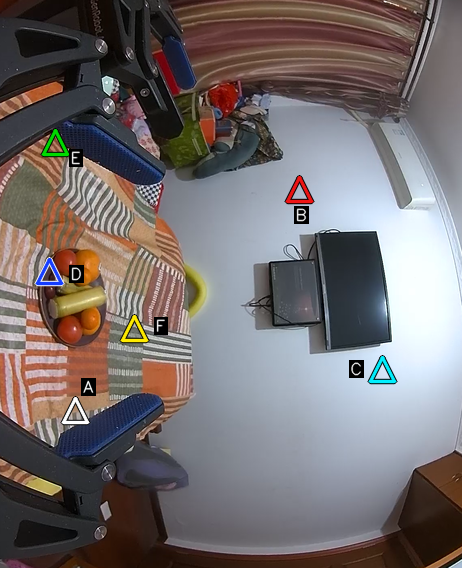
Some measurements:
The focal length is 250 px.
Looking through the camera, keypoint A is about 0.37 m away.
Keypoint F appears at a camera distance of 0.64 m.
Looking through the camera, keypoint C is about 1.30 m away.
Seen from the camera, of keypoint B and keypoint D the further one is keypoint B.
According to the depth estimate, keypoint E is 0.33 m from the camera.
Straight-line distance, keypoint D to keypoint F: 0.32 m.
